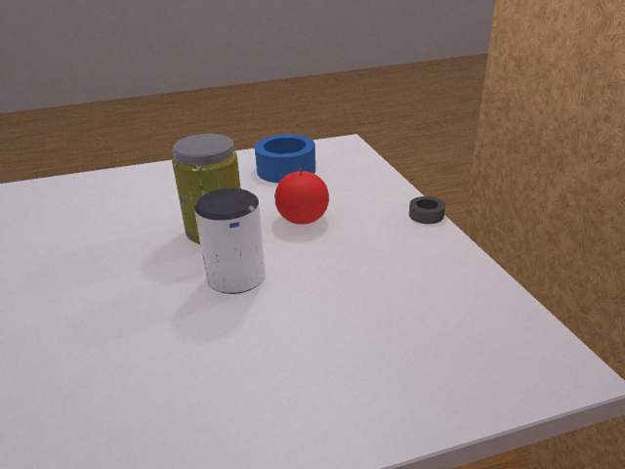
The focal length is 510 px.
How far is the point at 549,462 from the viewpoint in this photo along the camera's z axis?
3.681ft

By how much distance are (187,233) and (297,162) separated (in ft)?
0.79

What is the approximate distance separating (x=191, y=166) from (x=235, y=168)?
0.06 meters

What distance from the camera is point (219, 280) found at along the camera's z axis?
0.60 m

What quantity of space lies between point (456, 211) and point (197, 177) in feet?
5.67

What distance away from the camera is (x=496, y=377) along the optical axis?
19.37 inches

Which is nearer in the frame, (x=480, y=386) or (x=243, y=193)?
(x=480, y=386)

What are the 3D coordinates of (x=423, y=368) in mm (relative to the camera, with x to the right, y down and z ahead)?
(110, 133, 505)

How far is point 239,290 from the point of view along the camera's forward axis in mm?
610

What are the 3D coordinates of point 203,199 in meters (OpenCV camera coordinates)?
(-0.126, -0.040, 0.591)

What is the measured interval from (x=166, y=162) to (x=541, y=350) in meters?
0.73

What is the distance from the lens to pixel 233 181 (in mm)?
679

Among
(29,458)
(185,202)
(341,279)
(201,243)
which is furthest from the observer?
(185,202)

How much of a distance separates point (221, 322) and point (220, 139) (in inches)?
9.98

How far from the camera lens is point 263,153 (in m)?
0.86

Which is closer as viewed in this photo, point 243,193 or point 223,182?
point 243,193

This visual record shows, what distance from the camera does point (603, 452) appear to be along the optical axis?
955mm

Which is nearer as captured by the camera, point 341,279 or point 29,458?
point 29,458

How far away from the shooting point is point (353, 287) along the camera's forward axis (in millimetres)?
620

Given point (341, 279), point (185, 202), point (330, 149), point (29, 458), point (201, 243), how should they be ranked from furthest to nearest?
point (330, 149), point (185, 202), point (341, 279), point (201, 243), point (29, 458)

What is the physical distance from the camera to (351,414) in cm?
46.0

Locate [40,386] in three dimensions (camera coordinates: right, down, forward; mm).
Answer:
(-267, 149, 501)

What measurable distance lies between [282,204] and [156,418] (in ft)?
1.13
